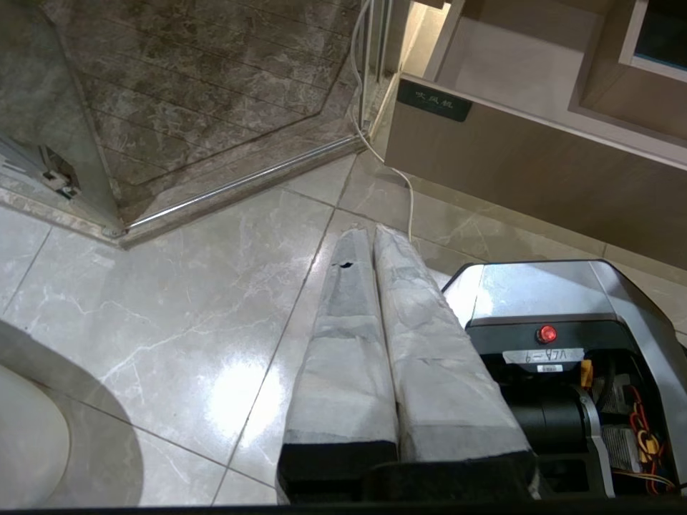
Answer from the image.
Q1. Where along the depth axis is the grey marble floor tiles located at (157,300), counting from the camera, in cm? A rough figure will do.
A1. around 93 cm

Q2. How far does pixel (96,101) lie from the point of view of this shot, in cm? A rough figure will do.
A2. around 103 cm

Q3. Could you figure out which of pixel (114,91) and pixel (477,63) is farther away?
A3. pixel (114,91)

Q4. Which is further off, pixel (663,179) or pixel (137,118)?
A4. pixel (137,118)

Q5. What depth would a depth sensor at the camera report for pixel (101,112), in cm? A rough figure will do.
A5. around 102 cm

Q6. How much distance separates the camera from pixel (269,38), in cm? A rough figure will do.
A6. around 109 cm

